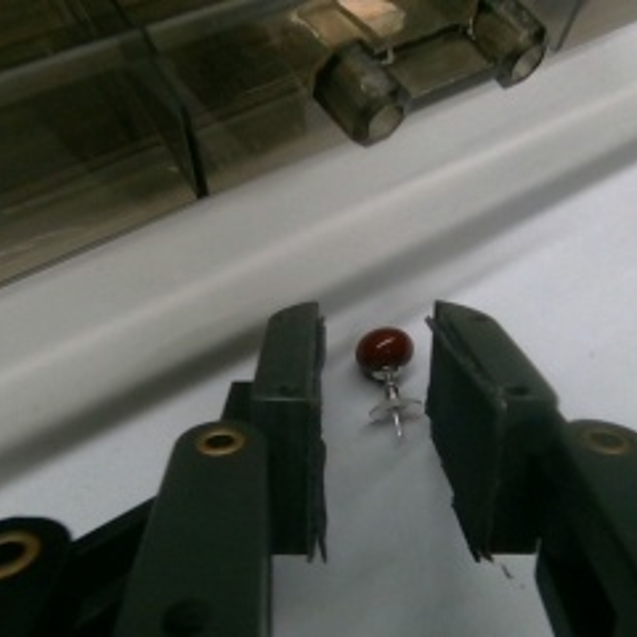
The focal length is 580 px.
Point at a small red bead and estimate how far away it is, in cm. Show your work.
Location: (383, 351)
Opposite edges: (356, 349), (412, 349)
Span in the image = 412 - 356 = 56 px
Actual span ~ 1.1 cm
Depth = focal length * actual span / span in the image = 580 * 1.1 / 56 = 11.4 cm
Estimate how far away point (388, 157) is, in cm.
14.6
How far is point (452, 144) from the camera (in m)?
0.149
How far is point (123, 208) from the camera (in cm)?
8.1
